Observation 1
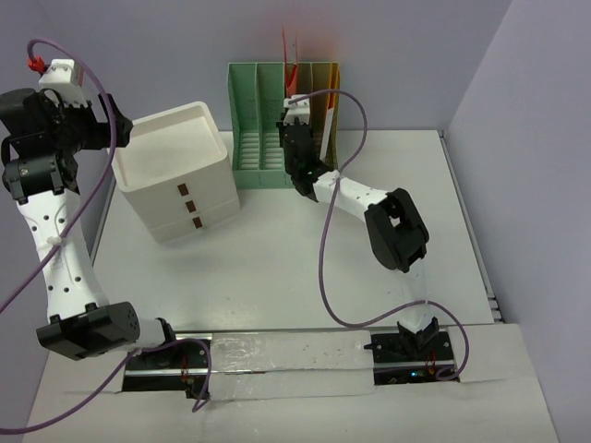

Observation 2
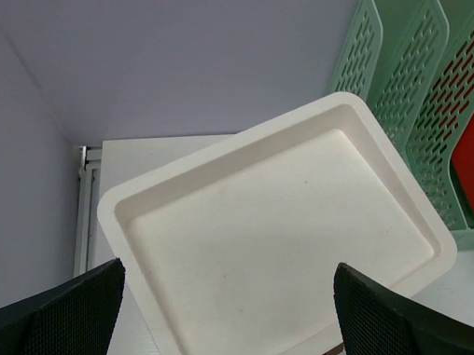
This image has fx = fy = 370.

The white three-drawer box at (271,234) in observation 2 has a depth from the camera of 34 centimeters.
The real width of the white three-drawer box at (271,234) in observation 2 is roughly 27 centimeters.
